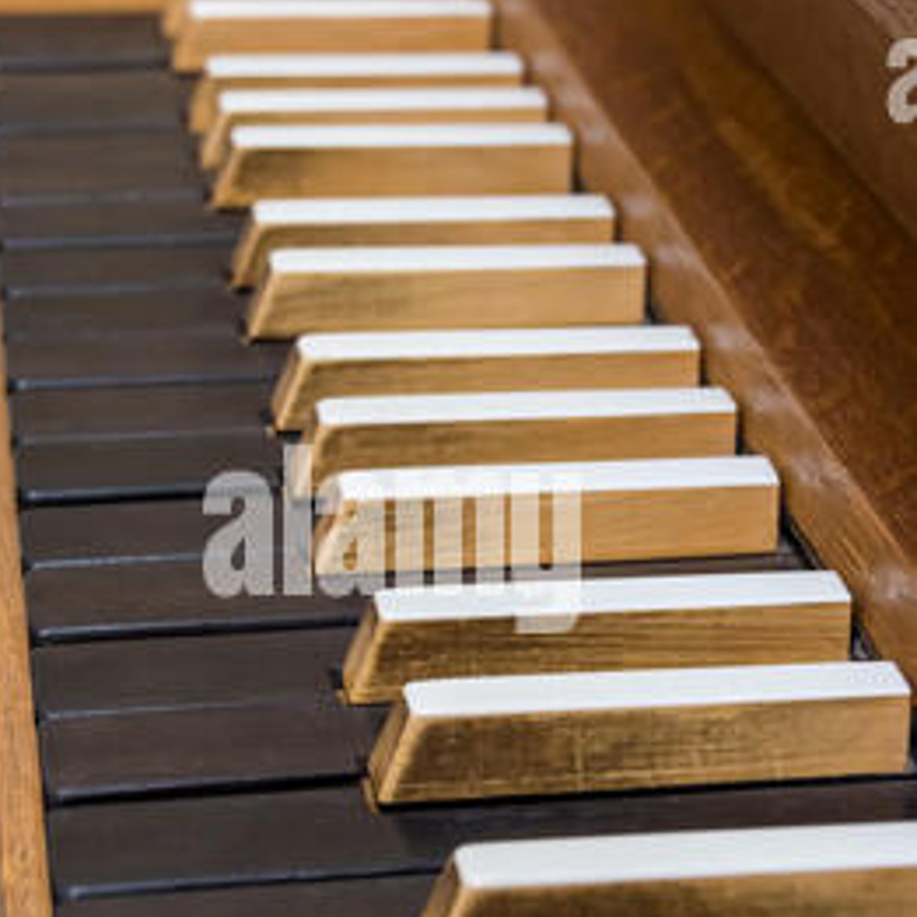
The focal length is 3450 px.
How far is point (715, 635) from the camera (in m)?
0.52
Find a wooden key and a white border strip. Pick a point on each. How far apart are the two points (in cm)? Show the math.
Wooden key: pixel (593, 628), depth ~ 51.8 cm
White border strip: pixel (610, 596), depth ~ 52.2 cm
Difference in the image plane ~ 0.6 cm
Depth difference = 52.2 - 51.8 = 0.4 cm
Total distance = sqrt(difference in the image plane**2 + depth difference**2) = sqrt(0.6**2 + 0.4**2) = 0.7 cm
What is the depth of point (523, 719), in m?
0.50
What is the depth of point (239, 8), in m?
0.72
